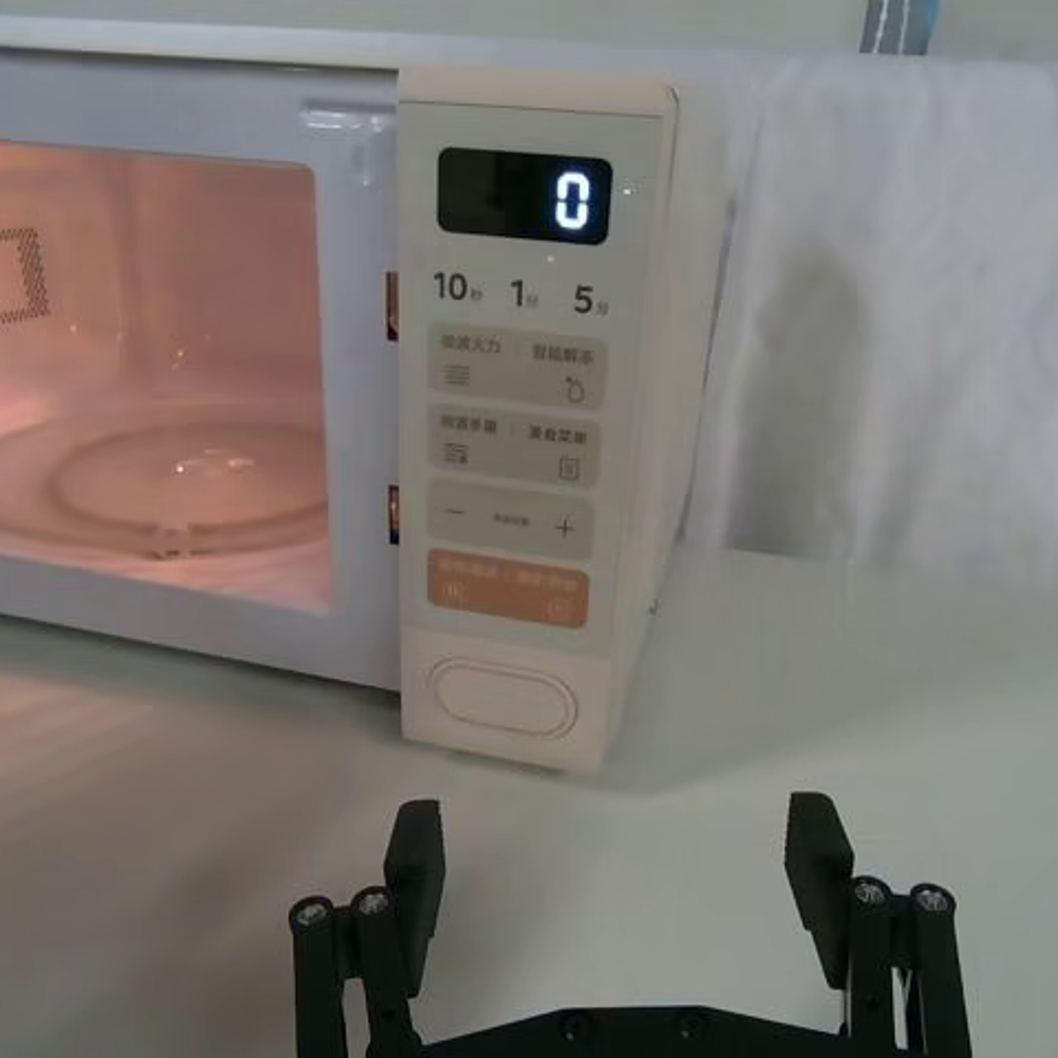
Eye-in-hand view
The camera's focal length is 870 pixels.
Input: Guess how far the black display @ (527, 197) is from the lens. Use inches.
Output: 10.0 in.
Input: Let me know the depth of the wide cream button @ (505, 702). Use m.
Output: 0.326 m.
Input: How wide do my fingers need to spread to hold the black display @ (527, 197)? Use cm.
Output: 2.4 cm.
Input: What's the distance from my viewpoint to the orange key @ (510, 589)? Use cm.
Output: 30.5 cm.
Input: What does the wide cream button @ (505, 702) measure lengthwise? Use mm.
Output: 58 mm.
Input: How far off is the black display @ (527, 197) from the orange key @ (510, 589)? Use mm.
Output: 129 mm.
